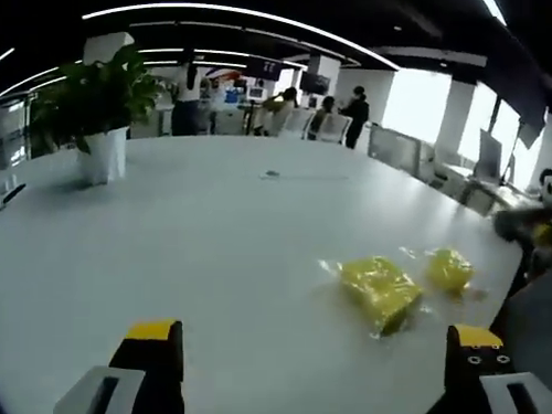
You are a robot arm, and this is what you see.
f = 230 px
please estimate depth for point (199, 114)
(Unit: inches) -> 102.3 inches.
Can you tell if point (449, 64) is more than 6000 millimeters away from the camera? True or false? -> False.
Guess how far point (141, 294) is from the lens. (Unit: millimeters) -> 225 millimeters.
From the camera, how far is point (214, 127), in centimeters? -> 294.3 centimeters.
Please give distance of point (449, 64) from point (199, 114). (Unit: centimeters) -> 457.2 centimeters.
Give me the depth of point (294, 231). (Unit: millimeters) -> 393 millimeters.
